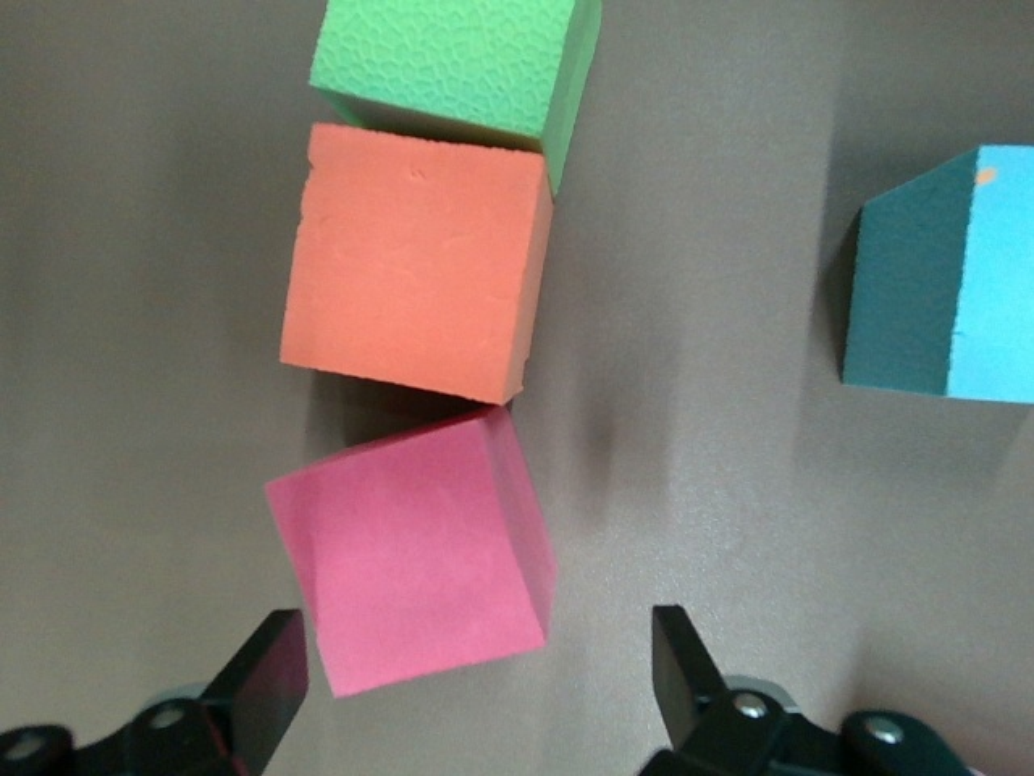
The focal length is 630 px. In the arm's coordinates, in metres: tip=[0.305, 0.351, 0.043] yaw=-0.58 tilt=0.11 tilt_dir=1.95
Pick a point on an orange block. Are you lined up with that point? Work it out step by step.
Orange block: at (414, 285)
Where the gripper would land: (479, 618)
Gap right in the image ≈ -0.015 m
Gap up in the image ≈ 0.086 m
Image right, in the arm's axes = (cos(yaw), sin(yaw)) = (cos(-0.58), sin(-0.58)) = (0.836, -0.548)
Image up, in the arm's axes = (-sin(yaw), cos(yaw)) = (0.548, 0.836)
Move = gap right × image right + gap up × image up = -0.015 × (0.836, -0.548) + 0.086 × (0.548, 0.836) = (0.035, 0.080) m
Goal = tip + move = (0.305, 0.351) + (0.035, 0.080) = (0.340, 0.431) m
Distance to move = √(0.035² + 0.080²) = 0.087 m
Lined up (within 0.02 m)? 0.087 ≥ 0.02, so no
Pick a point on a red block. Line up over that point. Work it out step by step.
Red block: at (414, 550)
Where the gripper would land: (479, 618)
Gap right in the image ≈ -0.014 m
Gap up in the image ≈ 0.022 m
Image right, in the arm's axes = (cos(yaw), sin(yaw)) = (cos(-0.58), sin(-0.58)) = (0.836, -0.548)
Image up, in the arm's axes = (-sin(yaw), cos(yaw)) = (0.548, 0.836)
Move = gap right × image right + gap up × image up = -0.014 × (0.836, -0.548) + 0.022 × (0.548, 0.836) = (0.000, 0.026) m
Goal = tip + move = (0.305, 0.351) + (0.000, 0.026) = (0.305, 0.377) m
Distance to move = √(0.000² + 0.026²) = 0.026 m
Lined up to begin with (within 0.02 m)? 0.026 ≥ 0.02, so no
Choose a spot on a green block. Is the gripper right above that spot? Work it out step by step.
Green block: at (453, 65)
Where the gripper would land: (479, 618)
Gap right in the image ≈ -0.004 m
Gap up in the image ≈ 0.139 m
Image right, in the arm's axes = (cos(yaw), sin(yaw)) = (cos(-0.58), sin(-0.58)) = (0.836, -0.548)
Image up, in the arm's axes = (-sin(yaw), cos(yaw)) = (0.548, 0.836)
Move = gap right × image right + gap up × image up = -0.004 × (0.836, -0.548) + 0.139 × (0.548, 0.836) = (0.073, 0.118) m
Goal = tip + move = (0.305, 0.351) + (0.073, 0.118) = (0.378, 0.469) m
Distance to move = √(0.073² + 0.118²) = 0.139 m
Lined up (within 0.02 m)? 0.139 ≥ 0.02, so no
